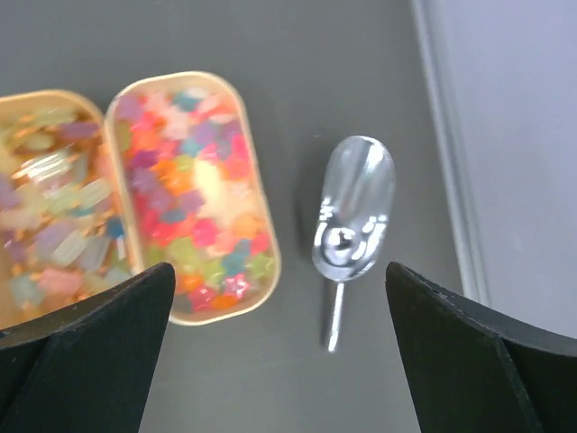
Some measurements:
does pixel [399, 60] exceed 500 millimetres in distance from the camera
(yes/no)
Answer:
No
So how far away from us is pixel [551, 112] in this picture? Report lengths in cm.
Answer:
28.9 centimetres
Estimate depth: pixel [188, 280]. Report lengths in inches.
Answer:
11.2 inches
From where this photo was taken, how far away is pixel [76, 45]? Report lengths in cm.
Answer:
29.9 centimetres
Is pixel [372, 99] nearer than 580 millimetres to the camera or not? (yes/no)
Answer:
Yes
